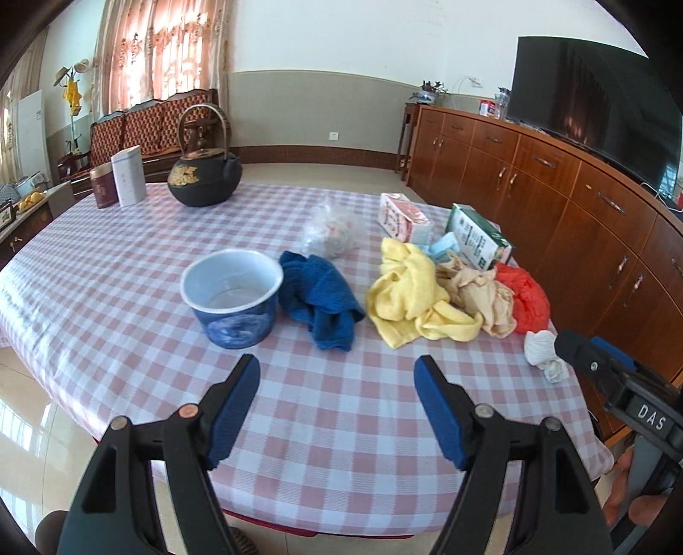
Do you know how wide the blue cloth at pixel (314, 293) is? 5.3 cm
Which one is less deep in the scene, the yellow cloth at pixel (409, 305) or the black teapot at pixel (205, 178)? The yellow cloth
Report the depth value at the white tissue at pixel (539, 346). 18.8 cm
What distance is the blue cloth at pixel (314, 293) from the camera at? 21.2 cm
